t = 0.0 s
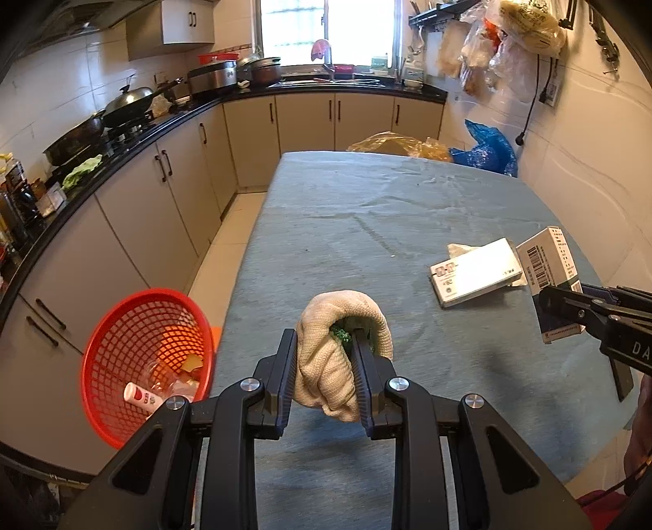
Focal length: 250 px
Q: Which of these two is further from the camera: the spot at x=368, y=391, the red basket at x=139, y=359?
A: the red basket at x=139, y=359
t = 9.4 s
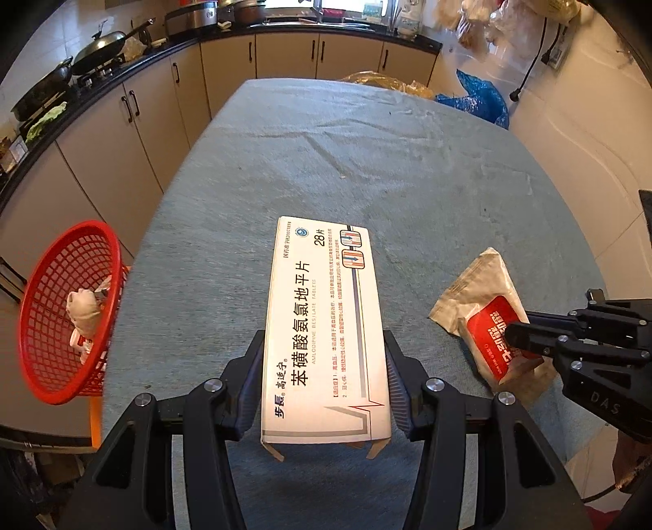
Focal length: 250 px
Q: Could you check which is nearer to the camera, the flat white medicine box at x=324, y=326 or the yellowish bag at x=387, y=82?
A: the flat white medicine box
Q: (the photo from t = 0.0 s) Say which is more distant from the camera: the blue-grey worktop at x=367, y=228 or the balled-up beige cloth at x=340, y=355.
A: the blue-grey worktop
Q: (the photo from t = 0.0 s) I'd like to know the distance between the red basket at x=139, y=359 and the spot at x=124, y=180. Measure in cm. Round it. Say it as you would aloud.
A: seventy centimetres
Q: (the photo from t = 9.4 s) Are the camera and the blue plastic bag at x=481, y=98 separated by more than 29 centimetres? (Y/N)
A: Y
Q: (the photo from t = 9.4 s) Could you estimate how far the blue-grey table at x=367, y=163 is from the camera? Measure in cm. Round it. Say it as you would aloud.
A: twenty-seven centimetres
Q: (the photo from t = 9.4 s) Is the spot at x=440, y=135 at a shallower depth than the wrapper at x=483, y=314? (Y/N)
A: N
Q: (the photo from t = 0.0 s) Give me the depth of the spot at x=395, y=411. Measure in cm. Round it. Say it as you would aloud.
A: seven centimetres
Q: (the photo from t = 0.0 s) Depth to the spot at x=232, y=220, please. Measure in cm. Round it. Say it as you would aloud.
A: one hundred fifty-seven centimetres
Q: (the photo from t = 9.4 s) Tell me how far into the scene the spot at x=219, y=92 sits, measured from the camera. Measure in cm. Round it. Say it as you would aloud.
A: one hundred twenty-two centimetres
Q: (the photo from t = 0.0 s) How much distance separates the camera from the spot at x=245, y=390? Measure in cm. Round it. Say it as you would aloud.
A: seven centimetres
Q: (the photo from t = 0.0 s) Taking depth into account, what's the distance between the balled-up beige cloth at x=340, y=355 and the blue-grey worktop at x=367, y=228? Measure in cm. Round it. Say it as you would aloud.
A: twenty-eight centimetres
